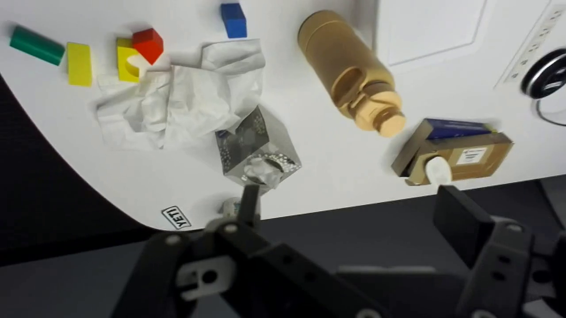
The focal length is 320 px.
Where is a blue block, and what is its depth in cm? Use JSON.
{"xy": [232, 19], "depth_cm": 47.7}
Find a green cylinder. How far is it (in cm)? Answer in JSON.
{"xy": [26, 41], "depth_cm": 44.9}
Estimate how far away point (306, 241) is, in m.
2.04
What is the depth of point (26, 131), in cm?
156.0
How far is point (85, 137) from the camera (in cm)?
61.5
